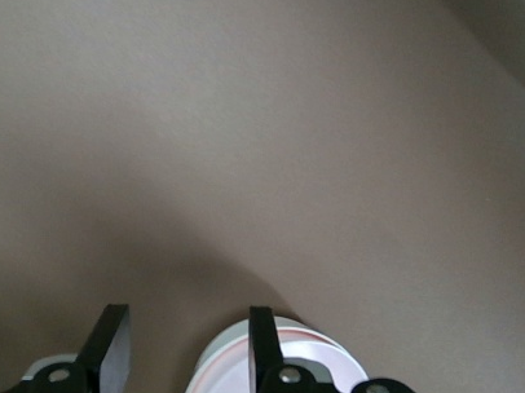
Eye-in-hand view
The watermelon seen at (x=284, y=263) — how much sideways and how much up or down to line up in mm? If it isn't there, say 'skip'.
skip
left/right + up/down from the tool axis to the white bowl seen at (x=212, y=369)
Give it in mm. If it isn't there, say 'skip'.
5 millimetres to the right and 93 millimetres down.
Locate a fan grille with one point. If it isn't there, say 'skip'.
skip
